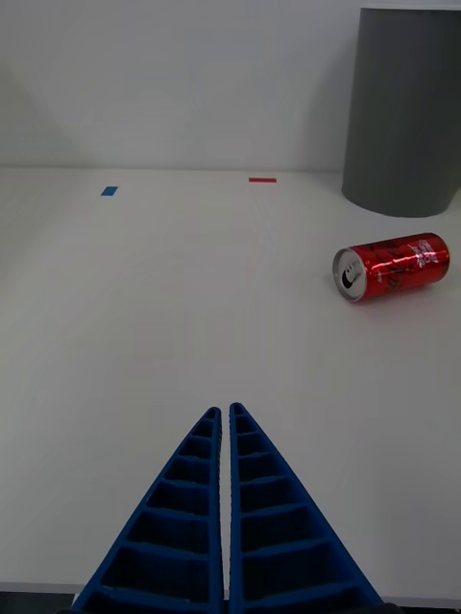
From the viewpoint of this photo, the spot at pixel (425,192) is 49.4 centimetres away.
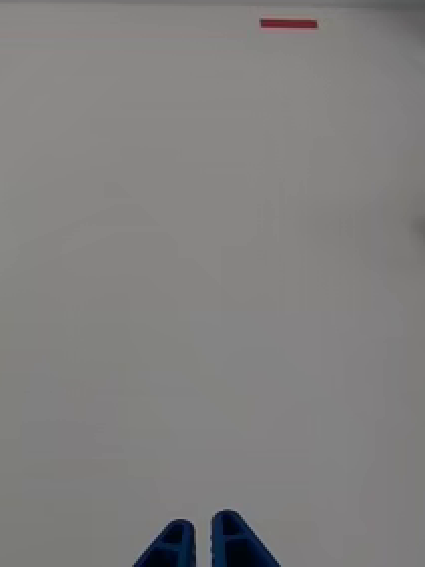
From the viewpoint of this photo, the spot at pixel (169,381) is 31.9 centimetres away.
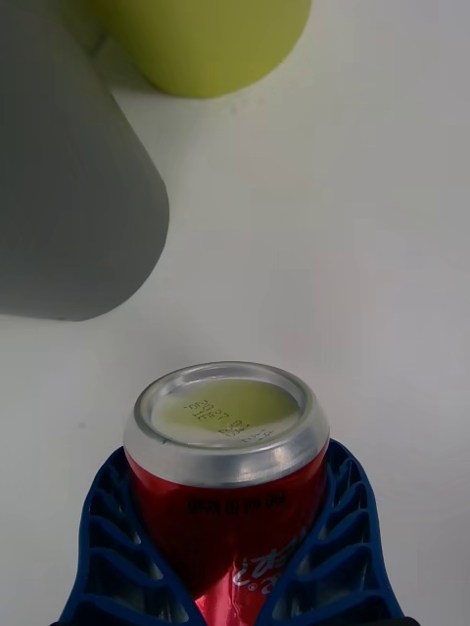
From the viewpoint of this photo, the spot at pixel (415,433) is 22.7 centimetres away.
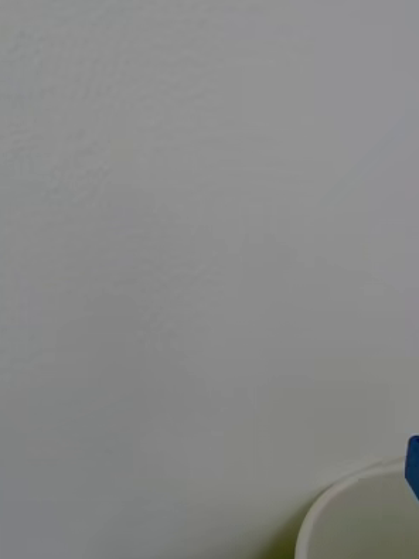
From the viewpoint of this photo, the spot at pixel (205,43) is 21.2 centimetres away.
